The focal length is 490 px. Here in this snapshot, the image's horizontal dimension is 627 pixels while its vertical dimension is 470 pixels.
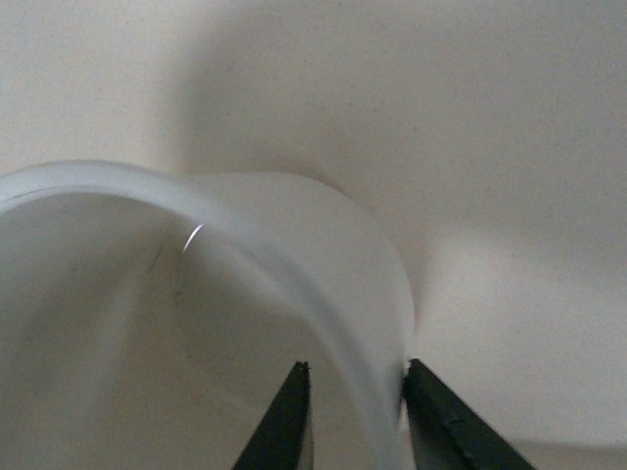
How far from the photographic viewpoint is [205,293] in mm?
162

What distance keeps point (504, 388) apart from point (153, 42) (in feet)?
0.502

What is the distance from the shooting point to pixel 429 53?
14.0 cm

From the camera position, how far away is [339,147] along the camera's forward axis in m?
0.148

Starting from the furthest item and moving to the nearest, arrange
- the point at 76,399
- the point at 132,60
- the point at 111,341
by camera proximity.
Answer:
the point at 132,60, the point at 111,341, the point at 76,399

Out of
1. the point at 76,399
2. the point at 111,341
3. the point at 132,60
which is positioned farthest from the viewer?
the point at 132,60

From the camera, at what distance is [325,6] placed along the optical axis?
0.144 metres

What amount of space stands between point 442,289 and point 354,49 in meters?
0.074

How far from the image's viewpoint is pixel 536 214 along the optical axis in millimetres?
139

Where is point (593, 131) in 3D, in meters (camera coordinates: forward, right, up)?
(0.134, 0.075, 0.028)

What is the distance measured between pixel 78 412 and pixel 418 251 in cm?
10.2

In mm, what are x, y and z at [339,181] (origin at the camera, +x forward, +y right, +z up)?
(150, 8, 16)

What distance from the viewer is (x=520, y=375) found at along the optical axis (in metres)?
0.144

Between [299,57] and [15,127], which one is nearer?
[299,57]

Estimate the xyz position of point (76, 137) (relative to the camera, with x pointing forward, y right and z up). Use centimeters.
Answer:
(17.0, -8.3, 3.4)

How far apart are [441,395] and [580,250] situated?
0.078 metres

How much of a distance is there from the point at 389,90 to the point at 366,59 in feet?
0.036

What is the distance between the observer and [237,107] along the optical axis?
6.08 inches

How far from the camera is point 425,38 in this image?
13.9 centimetres

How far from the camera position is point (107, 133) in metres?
0.166

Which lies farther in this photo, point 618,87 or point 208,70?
point 208,70

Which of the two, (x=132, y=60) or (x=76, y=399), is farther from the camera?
(x=132, y=60)

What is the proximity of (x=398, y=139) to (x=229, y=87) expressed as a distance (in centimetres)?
5.5
